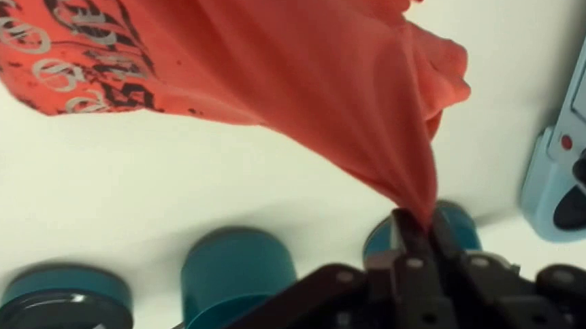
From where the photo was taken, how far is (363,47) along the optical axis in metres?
0.168

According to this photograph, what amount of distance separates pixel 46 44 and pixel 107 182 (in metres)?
0.137

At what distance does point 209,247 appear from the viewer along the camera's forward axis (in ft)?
1.487

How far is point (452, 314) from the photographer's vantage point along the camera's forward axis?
0.097m

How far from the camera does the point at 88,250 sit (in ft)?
1.460

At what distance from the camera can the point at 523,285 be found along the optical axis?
117 millimetres

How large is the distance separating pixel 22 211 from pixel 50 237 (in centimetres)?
3.5

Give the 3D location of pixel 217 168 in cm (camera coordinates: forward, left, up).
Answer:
(41.4, 6.2, -0.4)

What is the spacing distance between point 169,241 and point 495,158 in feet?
1.040

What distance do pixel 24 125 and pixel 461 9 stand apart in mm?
320

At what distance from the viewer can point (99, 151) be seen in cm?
38.1

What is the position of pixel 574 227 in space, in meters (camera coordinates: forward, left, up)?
(0.465, -0.271, -0.061)

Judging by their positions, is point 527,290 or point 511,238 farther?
point 511,238

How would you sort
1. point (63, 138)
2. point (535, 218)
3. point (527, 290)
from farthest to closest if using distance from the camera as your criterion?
point (535, 218) > point (63, 138) > point (527, 290)

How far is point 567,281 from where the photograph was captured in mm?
113

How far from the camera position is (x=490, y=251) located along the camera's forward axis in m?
0.574

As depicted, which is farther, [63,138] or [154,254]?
[154,254]

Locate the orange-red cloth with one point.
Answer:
(265,30)
